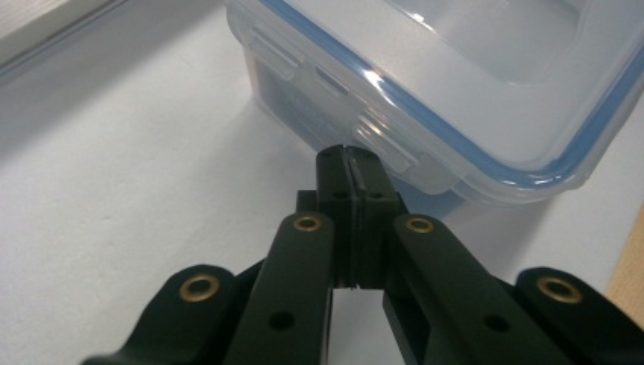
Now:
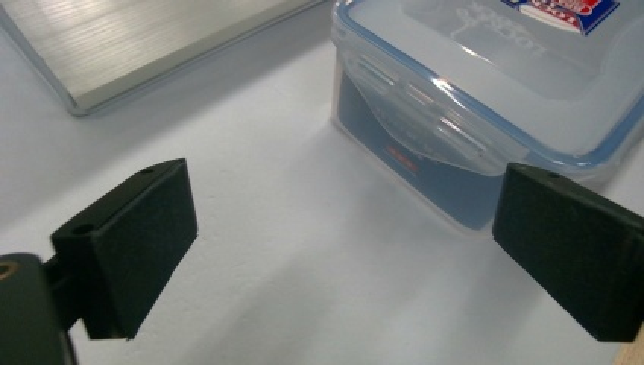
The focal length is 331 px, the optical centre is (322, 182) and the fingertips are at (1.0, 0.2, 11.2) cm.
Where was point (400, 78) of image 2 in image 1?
[306, 58]
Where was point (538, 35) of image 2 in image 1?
out of view
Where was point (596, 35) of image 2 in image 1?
out of view
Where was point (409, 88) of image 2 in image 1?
[319, 73]
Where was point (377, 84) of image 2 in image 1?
[278, 65]
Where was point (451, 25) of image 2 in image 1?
out of view
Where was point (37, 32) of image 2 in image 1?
out of view
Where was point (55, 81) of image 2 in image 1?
out of view
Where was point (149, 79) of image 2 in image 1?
[11, 60]
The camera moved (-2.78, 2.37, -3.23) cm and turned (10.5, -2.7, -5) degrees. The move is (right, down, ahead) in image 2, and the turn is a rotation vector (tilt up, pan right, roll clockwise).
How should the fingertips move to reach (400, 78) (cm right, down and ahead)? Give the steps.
Same point in image 1: (306, 58)
Lens distortion: small
Corrected for the turn = (306, 58) rotated by (-10.5, 2.7, 5) degrees = (330, 123)
Disparity in x = 330 - 400 = -70 px
Pixels from centre = 330 - 322 = 8 px
Depth = (focal length * move right - pixels from centre * move ahead) / disparity = (331 * (-2.78) - 8 * (-3.23)) / (-70) = (-920.18 - (-25.84)) / (-70) = -894.34 / (-70) = 12.8 cm
Right of the camera = (x - centre x) * depth / focal length = (400 - 322) * 12.8 / 331 = 3.0 cm
Down from the camera = (y - centre y) * depth / focal length = (78 - 182) * 12.8 / 331 = -4.0 cm
Offset = (right, down, depth) - fingertips = (3.0, -4.0, 12.8) - (1.0, 0.2, 11.2) = (2.0, -4.2, 1.6) cm
Would the fingertips close on that exact spot? no
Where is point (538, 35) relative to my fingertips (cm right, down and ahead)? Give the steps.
Same point in image 1: out of view, so can't triangulate
Depth by eye: about 14.3 cm
Right of the camera: about 9.5 cm
Down from the camera: about -6.4 cm
Offset = (right, down, depth) - fingertips = (9.5, -6.4, 14.3) - (1.0, 0.2, 11.2) = (8.5, -6.6, 3.1) cm
Would the fingertips close on that exact spot? no
